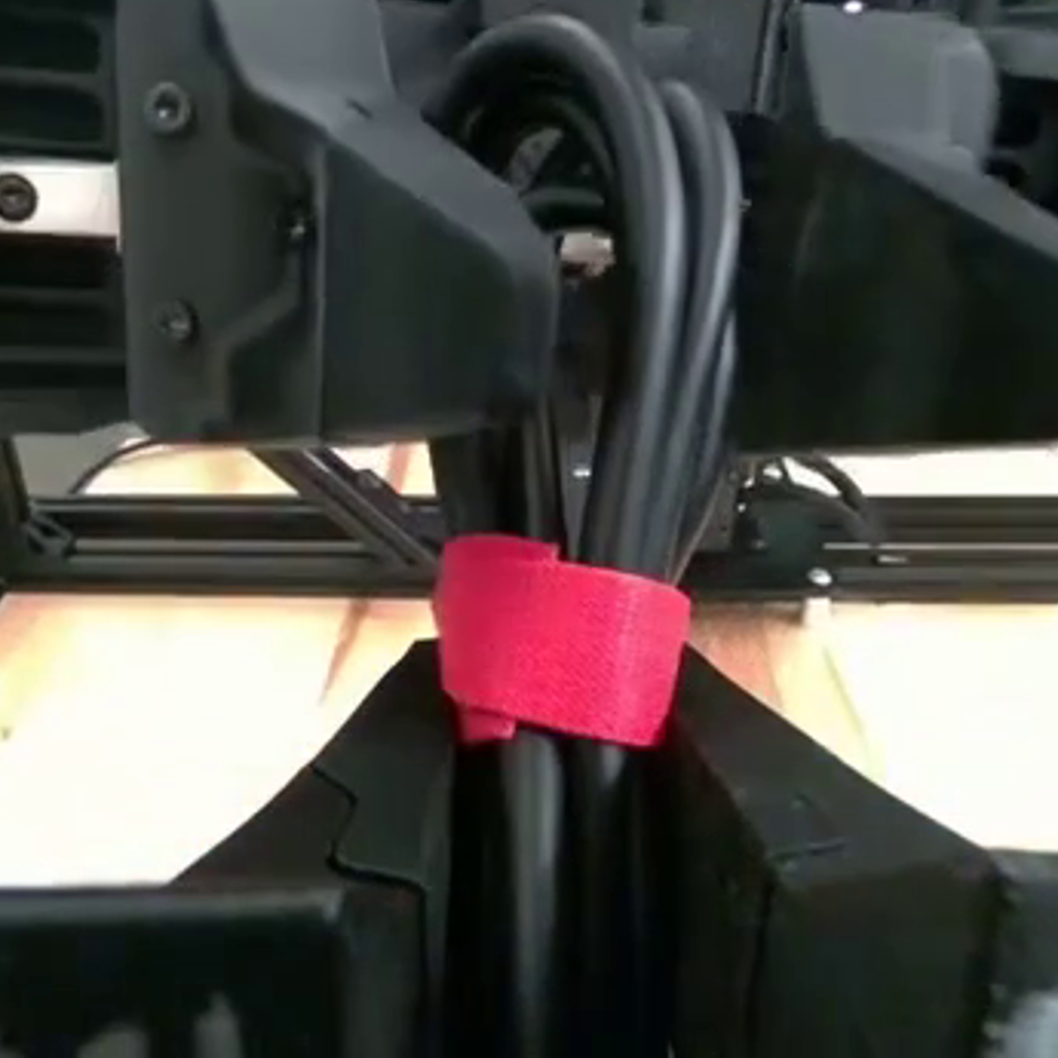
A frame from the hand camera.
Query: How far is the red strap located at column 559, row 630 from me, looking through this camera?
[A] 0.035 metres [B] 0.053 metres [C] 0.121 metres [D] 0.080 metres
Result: [D] 0.080 metres
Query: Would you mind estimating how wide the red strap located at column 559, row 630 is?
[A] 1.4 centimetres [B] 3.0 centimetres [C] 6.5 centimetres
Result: [A] 1.4 centimetres
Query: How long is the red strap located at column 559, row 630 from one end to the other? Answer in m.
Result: 0.020 metres
